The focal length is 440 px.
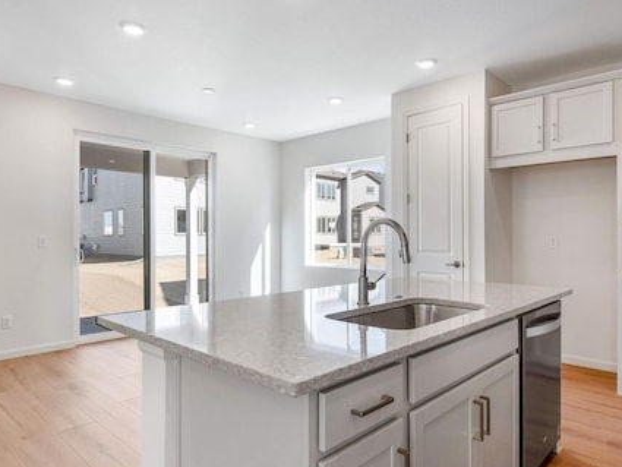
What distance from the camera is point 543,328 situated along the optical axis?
1.98 metres

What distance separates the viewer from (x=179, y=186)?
18.7ft

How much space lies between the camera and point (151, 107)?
16.1 ft

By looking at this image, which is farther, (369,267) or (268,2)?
(369,267)

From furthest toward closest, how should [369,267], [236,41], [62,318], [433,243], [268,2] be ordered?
[369,267] > [62,318] > [433,243] > [236,41] > [268,2]

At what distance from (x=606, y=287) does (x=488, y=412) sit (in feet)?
8.39

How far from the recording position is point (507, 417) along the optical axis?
1723 millimetres

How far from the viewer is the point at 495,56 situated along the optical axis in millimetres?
3265

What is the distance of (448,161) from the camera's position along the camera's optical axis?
12.4 ft

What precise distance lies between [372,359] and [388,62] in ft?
9.70

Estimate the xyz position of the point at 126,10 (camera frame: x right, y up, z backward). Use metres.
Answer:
(-1.12, 1.37, -2.77)

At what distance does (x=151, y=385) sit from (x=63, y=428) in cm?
181

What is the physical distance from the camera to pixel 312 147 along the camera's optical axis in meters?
6.08

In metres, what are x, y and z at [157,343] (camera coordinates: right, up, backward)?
(-0.44, -0.31, -1.29)

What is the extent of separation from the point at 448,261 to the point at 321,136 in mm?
2877

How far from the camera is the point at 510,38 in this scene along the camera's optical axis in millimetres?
2963

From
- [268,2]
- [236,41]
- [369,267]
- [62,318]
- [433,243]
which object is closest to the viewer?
[268,2]

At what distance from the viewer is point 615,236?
10.9 ft

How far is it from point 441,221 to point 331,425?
3096mm

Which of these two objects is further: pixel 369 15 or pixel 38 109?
pixel 38 109

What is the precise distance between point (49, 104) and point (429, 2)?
382 centimetres

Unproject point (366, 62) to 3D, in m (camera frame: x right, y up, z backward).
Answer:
(0.46, 1.37, -3.47)
